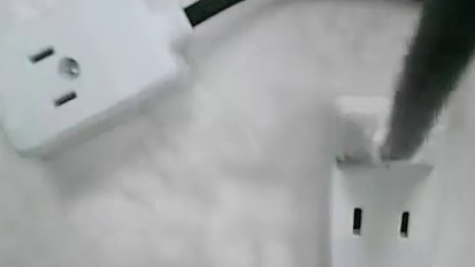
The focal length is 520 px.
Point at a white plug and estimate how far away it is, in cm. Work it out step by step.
Location: (82, 63)
Opposite edges: (60, 6), (114, 113)
Apparent span = sqrt((114 - 60)**2 + (113 - 6)**2) = 120 px
Actual span ~ 3.0 cm
Distance = focal length * actual span / apparent span = 520 * 3.0 / 120 = 13.0 cm
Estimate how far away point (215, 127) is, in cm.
15.4
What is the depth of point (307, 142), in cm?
15.1
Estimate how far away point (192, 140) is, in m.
0.16
